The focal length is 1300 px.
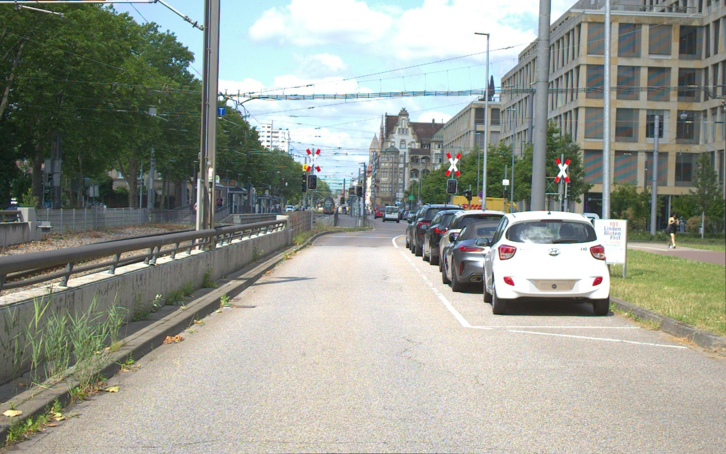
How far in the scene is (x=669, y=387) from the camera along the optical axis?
451 inches

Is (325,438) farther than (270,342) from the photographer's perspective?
No

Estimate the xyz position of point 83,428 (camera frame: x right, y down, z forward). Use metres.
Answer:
(-1.91, 1.41, 8.93)

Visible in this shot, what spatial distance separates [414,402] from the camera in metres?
10.4

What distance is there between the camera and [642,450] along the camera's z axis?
839cm

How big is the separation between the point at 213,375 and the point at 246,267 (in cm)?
1599

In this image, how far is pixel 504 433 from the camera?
8929mm

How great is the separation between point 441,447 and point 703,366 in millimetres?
5606

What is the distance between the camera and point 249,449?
825 cm

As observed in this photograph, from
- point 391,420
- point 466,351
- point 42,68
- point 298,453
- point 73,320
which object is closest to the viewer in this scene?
point 298,453

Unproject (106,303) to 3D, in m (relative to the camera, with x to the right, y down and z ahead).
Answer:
(-2.48, 0.79, 12.64)

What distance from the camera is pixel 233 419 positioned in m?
9.55

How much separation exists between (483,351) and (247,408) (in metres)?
4.72

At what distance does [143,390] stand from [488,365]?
3.67m

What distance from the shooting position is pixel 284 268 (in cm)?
3174

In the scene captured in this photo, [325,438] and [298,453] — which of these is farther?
[325,438]

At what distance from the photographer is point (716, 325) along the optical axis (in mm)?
15765

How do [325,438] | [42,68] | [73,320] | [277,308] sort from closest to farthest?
[325,438] < [73,320] < [277,308] < [42,68]

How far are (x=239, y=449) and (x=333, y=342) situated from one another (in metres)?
6.69

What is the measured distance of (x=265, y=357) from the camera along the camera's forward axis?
13328mm

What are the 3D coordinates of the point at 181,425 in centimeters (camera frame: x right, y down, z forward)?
(-126, 142, 914)

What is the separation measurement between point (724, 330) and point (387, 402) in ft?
21.2

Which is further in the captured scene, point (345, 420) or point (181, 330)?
point (181, 330)
